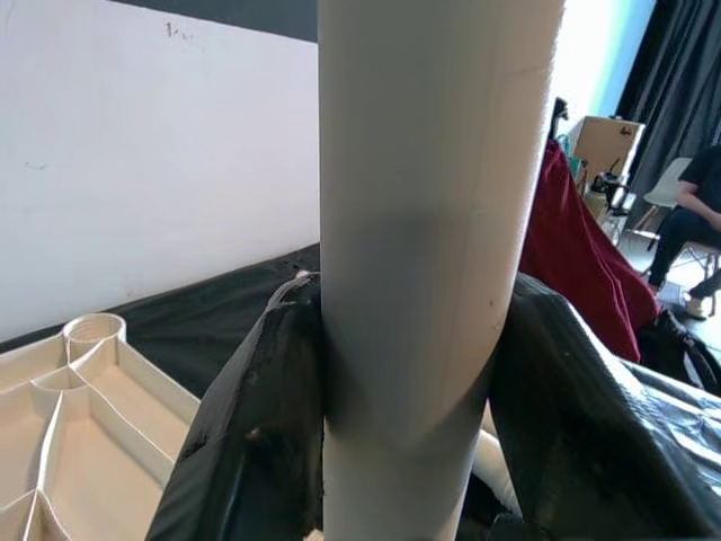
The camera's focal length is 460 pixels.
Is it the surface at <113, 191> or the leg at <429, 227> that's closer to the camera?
The leg at <429, 227>.
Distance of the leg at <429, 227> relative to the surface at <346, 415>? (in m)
0.04 m.
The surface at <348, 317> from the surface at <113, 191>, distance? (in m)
0.56 m.
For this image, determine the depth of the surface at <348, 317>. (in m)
0.07 m.
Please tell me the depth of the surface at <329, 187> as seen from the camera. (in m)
0.07 m.
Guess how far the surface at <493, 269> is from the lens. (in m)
0.07 m.
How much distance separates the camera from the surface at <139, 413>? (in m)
0.45 m.
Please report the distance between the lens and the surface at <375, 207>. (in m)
0.06 m.
